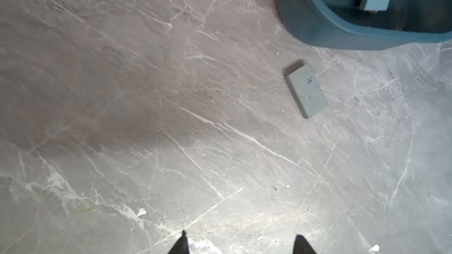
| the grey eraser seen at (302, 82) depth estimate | 19.7 centimeters |
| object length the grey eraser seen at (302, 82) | 4.3 centimeters |
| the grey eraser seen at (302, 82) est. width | 2.7 centimeters |
